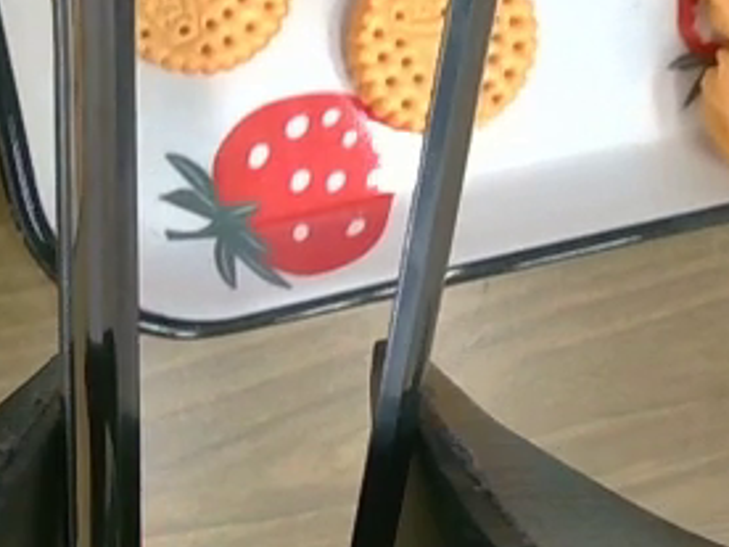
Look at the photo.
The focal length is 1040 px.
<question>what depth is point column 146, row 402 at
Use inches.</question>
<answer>It's about 10 inches away.</answer>
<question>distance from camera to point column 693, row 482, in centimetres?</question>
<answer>Point column 693, row 482 sits about 33 centimetres away.</answer>
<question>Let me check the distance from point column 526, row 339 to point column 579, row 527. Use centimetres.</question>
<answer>Around 21 centimetres, point to point.</answer>
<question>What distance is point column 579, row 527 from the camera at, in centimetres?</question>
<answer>The depth is 9 centimetres.</answer>
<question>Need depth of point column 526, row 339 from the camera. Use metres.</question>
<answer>It's about 0.30 metres away.</answer>
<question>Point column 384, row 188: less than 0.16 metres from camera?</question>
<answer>nope</answer>
